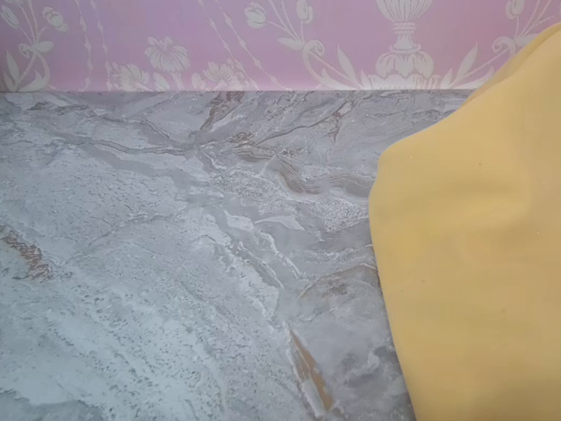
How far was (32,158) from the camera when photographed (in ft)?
1.355

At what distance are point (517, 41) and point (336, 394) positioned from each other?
373 millimetres

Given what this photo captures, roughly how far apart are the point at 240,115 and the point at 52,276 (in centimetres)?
20.9

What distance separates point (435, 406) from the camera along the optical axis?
0.155 meters

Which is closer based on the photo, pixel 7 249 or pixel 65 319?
pixel 65 319

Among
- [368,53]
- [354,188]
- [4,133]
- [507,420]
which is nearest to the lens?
[507,420]

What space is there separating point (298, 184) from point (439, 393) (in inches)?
7.38

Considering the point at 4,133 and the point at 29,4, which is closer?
the point at 4,133

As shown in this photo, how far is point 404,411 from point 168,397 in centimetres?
12.1

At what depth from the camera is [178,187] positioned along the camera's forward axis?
0.333 meters

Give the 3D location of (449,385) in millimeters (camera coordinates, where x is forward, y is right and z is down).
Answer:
(159, 82, 80)

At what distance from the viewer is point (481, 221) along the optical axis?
0.194 m

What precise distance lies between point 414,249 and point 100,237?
0.753 ft

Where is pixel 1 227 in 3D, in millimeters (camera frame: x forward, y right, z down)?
(341, -204, 15)

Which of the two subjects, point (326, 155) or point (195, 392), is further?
point (326, 155)

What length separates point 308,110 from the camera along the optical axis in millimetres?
387

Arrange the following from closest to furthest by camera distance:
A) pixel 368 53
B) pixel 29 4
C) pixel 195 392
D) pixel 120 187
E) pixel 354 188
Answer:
pixel 195 392, pixel 354 188, pixel 120 187, pixel 368 53, pixel 29 4

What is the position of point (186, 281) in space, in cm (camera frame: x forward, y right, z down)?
(25.6, -5.7, 4.4)

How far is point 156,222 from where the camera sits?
0.307 metres

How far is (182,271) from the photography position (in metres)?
0.264

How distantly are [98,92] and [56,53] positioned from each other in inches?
3.03

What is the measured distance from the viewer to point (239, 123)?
392 millimetres

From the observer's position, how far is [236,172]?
332mm
